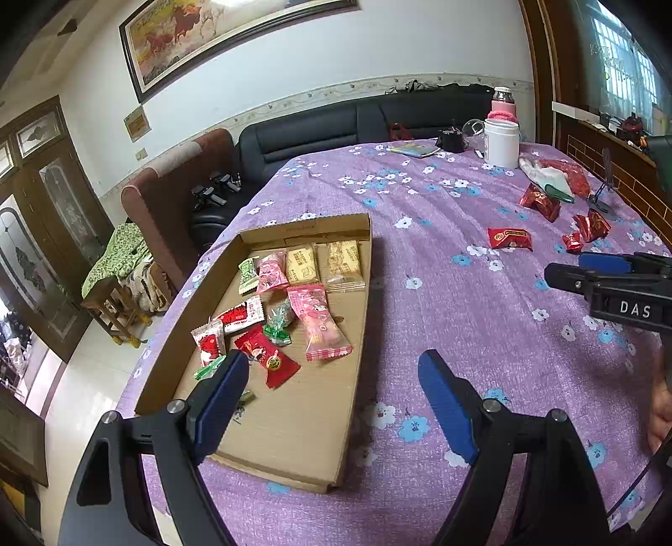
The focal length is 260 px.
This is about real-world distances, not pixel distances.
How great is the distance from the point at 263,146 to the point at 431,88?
45.25 inches

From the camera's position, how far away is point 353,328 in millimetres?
244

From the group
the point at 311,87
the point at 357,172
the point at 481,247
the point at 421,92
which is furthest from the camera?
the point at 311,87

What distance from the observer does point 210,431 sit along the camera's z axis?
6.6cm

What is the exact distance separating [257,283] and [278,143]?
1457 millimetres

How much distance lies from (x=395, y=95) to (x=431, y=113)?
0.251 metres

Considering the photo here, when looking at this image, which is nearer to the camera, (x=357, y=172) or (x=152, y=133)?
(x=357, y=172)

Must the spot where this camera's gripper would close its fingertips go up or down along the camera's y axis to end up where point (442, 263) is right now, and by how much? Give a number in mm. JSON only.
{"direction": "up", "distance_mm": 56}

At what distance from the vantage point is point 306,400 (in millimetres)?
198

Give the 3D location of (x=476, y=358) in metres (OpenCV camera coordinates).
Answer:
(0.122, 0.065, 0.191)

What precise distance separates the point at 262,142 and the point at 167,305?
49.01 inches

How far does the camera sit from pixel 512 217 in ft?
1.036

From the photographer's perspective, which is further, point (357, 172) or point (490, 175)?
point (357, 172)

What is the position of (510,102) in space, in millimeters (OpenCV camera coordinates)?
(433, -442, 402)

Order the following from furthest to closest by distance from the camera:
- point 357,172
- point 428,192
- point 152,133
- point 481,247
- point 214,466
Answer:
point 152,133
point 357,172
point 428,192
point 481,247
point 214,466

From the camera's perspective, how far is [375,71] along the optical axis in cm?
123.9

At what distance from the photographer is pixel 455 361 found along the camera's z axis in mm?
195

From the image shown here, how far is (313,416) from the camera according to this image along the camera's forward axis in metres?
0.186

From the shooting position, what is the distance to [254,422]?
189 millimetres

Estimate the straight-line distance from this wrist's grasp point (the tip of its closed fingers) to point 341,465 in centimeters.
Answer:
7.8

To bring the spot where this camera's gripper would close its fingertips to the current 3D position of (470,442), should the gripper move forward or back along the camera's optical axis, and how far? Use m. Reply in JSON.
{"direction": "back", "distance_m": 0.074}

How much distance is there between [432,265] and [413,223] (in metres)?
0.090

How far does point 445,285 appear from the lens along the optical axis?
258 mm

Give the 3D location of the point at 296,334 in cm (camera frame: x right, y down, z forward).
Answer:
(-3.7, 5.2, 25.1)

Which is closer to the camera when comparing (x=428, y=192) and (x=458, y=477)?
(x=458, y=477)

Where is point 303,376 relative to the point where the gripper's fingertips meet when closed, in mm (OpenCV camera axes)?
(-27, 48, 85)

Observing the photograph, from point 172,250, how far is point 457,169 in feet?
4.404
